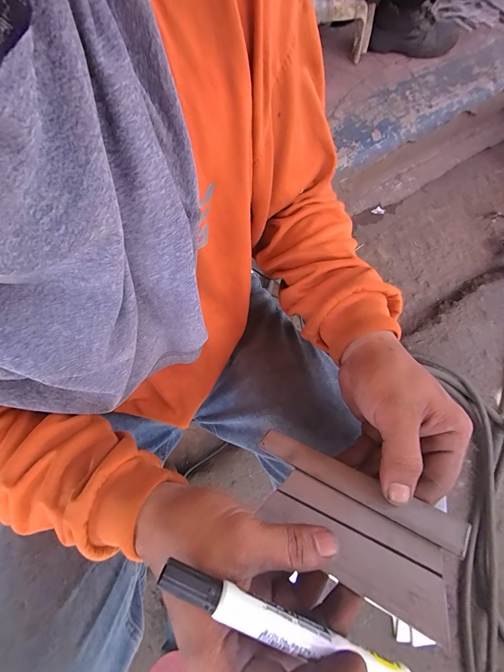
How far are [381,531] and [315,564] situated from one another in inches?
1.74

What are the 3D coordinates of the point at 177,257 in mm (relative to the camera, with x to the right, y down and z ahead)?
(-49, -52, 208)

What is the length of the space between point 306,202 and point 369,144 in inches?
28.47

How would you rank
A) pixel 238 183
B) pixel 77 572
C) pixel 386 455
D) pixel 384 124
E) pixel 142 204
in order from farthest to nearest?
pixel 384 124
pixel 77 572
pixel 238 183
pixel 386 455
pixel 142 204

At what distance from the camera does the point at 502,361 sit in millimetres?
680

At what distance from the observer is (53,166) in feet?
0.436

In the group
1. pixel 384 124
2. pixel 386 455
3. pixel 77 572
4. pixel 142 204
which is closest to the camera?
pixel 142 204

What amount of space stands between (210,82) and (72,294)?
0.148 meters

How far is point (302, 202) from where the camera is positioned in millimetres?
309

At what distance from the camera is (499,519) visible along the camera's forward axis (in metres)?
0.573

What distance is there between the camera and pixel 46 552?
27.2cm

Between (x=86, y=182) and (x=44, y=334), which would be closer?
(x=86, y=182)

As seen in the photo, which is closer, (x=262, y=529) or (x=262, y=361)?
(x=262, y=529)

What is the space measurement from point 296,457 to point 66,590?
22.4cm

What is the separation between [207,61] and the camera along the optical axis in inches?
6.66

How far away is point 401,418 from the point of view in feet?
0.635

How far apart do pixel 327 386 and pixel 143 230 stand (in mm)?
217

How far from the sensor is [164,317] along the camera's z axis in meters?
0.262

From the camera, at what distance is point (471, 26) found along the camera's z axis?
3.125ft

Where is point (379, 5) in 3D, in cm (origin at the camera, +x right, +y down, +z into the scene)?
(35.0, -90.6, 86.4)

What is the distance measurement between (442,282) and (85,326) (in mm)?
888

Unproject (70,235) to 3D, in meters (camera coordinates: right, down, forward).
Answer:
(-0.082, -0.045, 0.141)

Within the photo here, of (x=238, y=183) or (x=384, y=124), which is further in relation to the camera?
(x=384, y=124)
